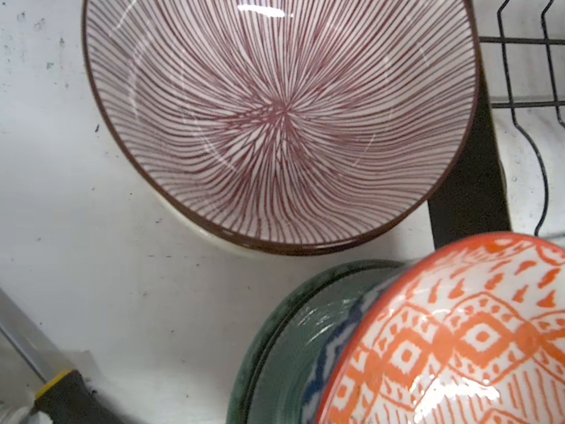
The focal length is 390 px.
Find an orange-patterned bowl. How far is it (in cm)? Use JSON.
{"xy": [480, 410], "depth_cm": 14.6}
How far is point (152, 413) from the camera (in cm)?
17.3
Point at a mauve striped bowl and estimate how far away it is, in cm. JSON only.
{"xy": [282, 43], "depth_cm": 15.4}
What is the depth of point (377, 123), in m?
0.149
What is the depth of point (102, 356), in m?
0.169
